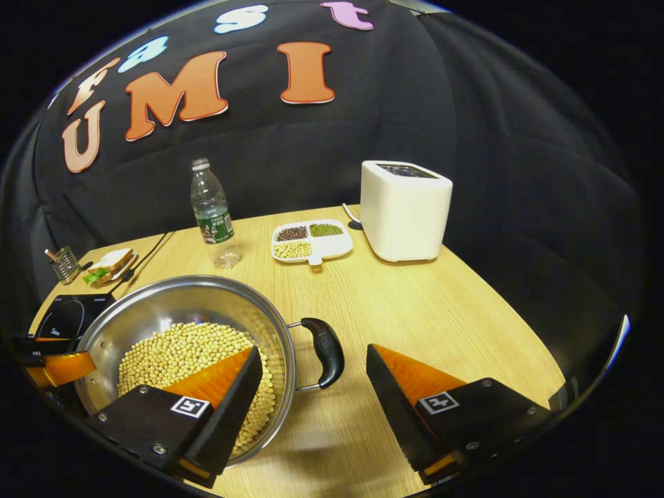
lens-to-spot at pixel x=401, y=205 distance (centimeters) = 31
line length the spot at pixel x=214, y=136 to the spot at pixel x=490, y=303 (centimeters) = 80
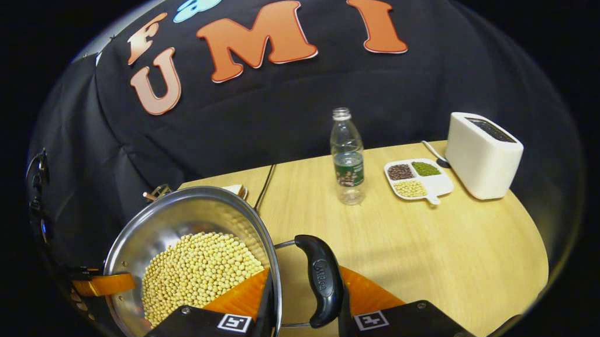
lens-to-spot at pixel x=362, y=80 distance (centimeters) = 55
line length the spot at pixel x=305, y=184 to the spot at pixel x=337, y=208 (centimeters) = 14
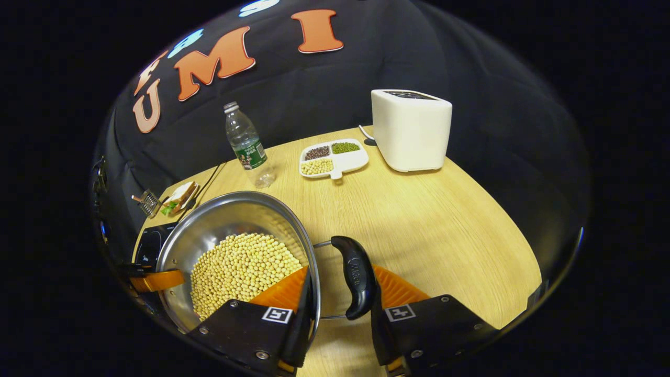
lens-to-spot at pixel x=450, y=189 distance (centimeters) = 26
line length the spot at pixel x=398, y=253 to the spot at pixel x=450, y=189 (centimeters) = 17
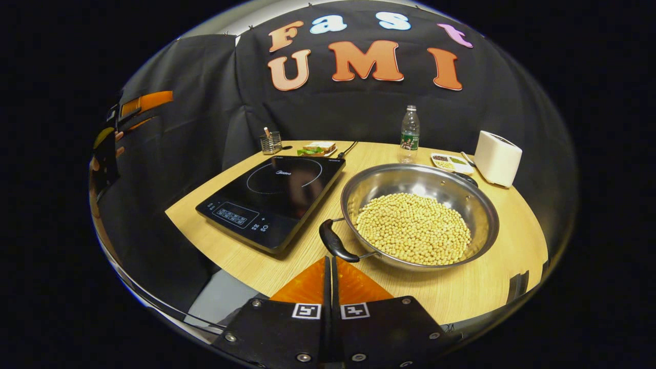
lens-to-spot at pixel x=209, y=237 distance (centimeters) = 28
line length the spot at pixel x=209, y=237 to the spot at pixel x=393, y=241 (centimeters) = 37
